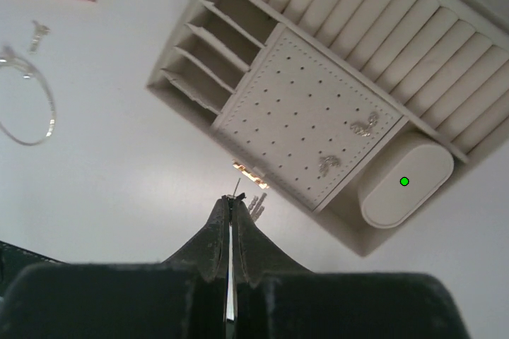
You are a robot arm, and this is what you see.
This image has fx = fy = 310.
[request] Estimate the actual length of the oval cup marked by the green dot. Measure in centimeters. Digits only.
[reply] 7.0
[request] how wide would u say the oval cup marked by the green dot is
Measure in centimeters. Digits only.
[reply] 4.2
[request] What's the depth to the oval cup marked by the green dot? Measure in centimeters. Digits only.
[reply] 21.0
